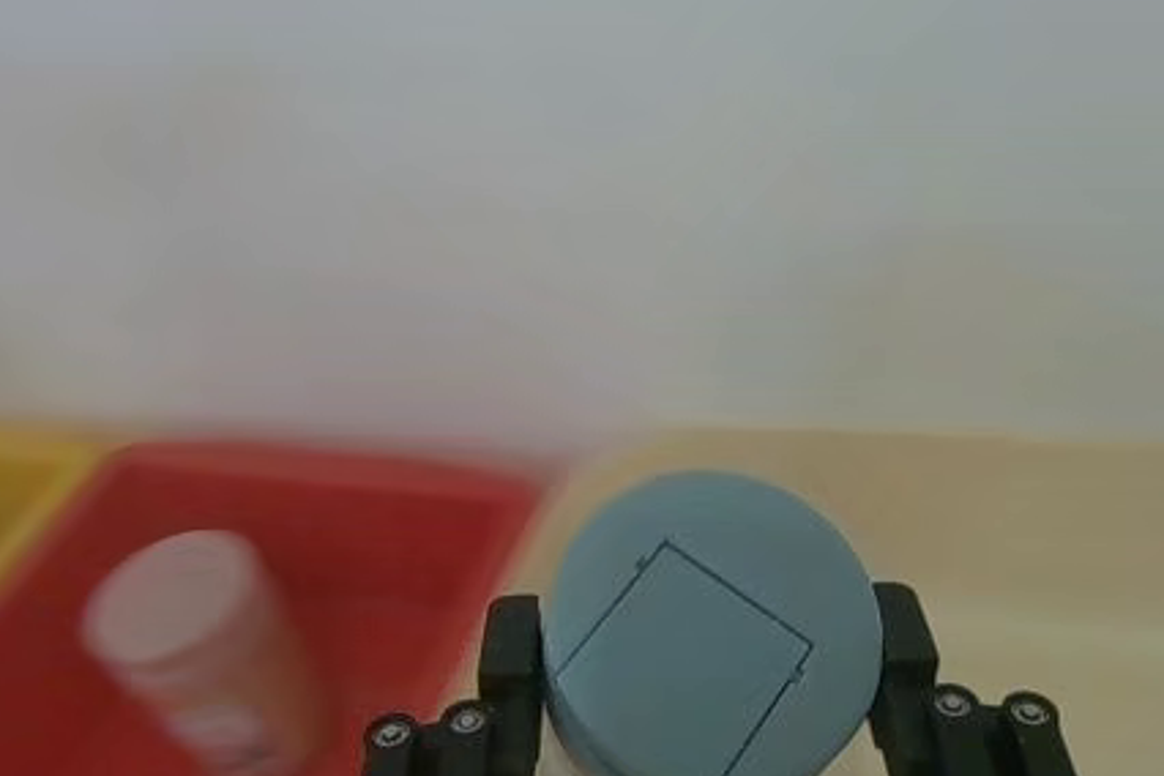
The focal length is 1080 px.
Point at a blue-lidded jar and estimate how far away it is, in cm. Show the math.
Position in the image: (703, 681)
Endpoints: (584, 766), (828, 523)
Apparent size = √((828 − 584)² + (766 − 523)²) = 344 px
Physical size ≈ 5.0 cm
Distance = focal length × physical size / apparent size = 1080 × 5.0 / 344 = 15.7 cm
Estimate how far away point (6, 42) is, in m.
0.326
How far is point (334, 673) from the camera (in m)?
0.394
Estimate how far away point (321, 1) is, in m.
0.284
